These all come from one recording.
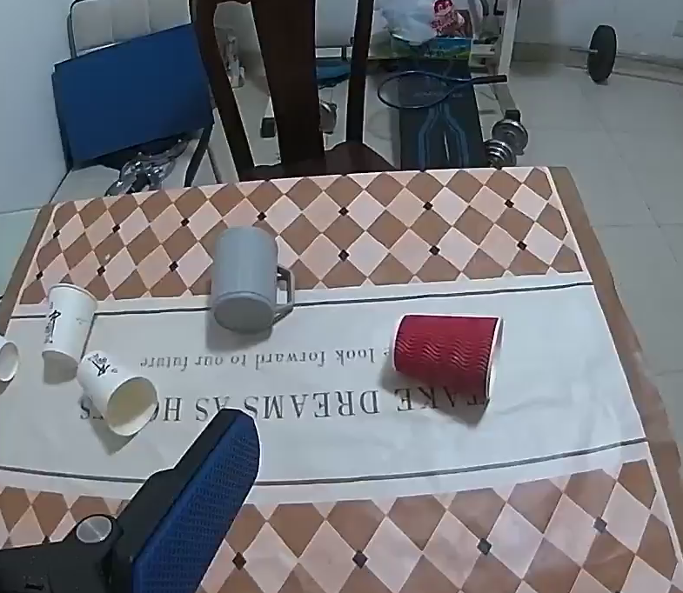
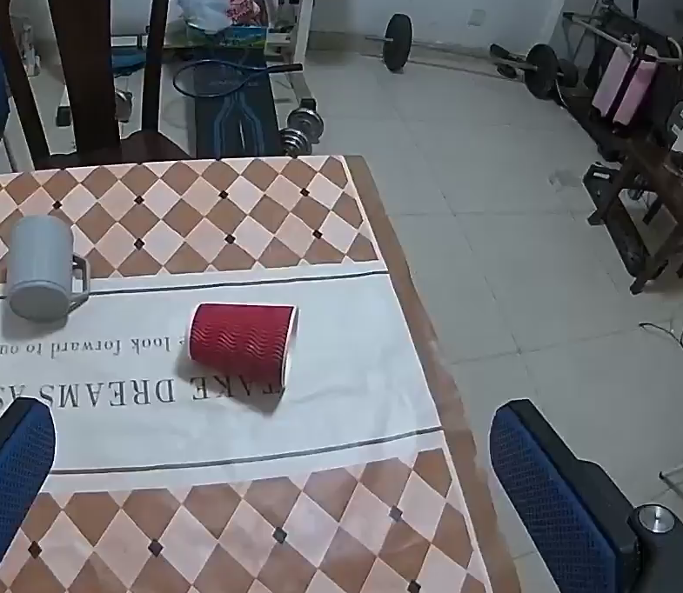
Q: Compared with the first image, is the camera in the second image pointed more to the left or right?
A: right
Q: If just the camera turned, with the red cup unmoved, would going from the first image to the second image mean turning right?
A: yes
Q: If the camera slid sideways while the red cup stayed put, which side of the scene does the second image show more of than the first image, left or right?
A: right
